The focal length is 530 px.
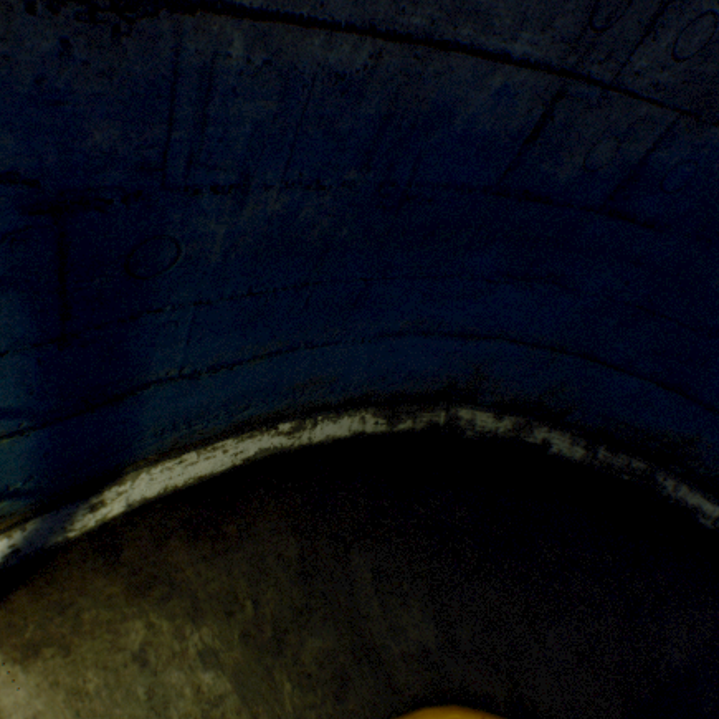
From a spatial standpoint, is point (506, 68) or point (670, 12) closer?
point (506, 68)

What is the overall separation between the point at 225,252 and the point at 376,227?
1.64 feet

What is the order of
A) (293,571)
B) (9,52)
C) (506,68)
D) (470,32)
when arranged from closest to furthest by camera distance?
(9,52)
(470,32)
(506,68)
(293,571)

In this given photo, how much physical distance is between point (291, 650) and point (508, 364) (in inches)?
63.2

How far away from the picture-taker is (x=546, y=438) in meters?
2.99

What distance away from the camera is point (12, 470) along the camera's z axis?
4.41 ft

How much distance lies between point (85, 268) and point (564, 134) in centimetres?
141

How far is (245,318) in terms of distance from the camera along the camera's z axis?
159cm

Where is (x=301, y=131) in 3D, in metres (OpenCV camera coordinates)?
(-0.14, -0.49, 1.21)

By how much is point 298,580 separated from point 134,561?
0.61 m

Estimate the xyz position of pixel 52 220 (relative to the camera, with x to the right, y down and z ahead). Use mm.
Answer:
(-569, -254, 944)

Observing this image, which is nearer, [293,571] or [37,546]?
[37,546]

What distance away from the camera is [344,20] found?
109 centimetres

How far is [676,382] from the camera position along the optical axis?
2.75 meters

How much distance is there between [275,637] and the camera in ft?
5.77

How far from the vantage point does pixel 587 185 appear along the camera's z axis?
192 centimetres

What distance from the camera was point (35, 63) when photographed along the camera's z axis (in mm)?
765

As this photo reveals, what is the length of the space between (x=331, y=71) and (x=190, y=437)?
4.27ft

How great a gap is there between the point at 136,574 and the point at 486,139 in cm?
176

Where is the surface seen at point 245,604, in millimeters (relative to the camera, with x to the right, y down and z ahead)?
(-414, 886, 1792)

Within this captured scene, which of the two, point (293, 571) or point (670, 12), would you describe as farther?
point (293, 571)

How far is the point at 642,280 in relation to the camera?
7.67 feet

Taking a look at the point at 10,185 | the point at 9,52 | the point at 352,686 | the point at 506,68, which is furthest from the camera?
the point at 352,686
